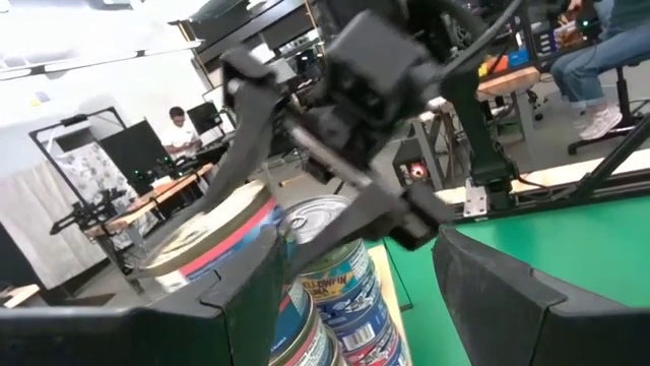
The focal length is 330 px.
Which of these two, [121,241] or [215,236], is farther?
[121,241]

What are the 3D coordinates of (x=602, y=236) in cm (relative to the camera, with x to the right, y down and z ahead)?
(47.6, 8.7, 56.4)

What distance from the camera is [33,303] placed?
2400 mm

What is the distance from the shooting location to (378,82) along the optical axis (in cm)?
17.9

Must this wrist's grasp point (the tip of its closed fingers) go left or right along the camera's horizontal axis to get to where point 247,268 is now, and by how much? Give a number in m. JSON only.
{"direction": "left", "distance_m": 0.028}

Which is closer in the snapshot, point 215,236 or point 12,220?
point 215,236

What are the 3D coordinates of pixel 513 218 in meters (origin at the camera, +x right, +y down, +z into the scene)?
(0.404, 0.070, 0.713)

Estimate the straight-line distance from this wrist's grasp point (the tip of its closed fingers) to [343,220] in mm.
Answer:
97

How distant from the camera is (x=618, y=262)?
509mm

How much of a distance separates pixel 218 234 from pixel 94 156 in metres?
4.386

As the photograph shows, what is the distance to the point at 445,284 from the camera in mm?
95

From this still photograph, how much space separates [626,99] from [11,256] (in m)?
5.780

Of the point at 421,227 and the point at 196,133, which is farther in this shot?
the point at 196,133

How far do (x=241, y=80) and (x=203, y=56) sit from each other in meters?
5.905

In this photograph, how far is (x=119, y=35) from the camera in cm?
449.0

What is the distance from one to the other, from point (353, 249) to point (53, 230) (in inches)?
186.38

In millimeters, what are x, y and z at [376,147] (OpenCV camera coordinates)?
(33, -26, 225)

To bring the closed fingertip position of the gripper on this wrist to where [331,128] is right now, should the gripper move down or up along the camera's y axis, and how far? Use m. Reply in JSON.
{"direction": "up", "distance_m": 0.058}

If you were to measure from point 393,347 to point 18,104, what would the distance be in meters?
5.036

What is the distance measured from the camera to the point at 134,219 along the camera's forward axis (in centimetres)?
334.6

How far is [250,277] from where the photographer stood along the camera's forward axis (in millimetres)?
70

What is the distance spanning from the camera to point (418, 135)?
223.2 cm

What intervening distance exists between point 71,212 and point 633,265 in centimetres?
471.6

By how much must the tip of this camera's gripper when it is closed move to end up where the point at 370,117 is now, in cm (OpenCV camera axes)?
(1.7, -6.3, 9.9)

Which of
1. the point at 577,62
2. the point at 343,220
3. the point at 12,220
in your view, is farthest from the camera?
the point at 12,220

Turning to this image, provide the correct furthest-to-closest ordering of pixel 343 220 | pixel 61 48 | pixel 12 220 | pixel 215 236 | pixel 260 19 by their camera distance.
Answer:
pixel 260 19 → pixel 61 48 → pixel 12 220 → pixel 343 220 → pixel 215 236

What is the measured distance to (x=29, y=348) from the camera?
0.119 feet
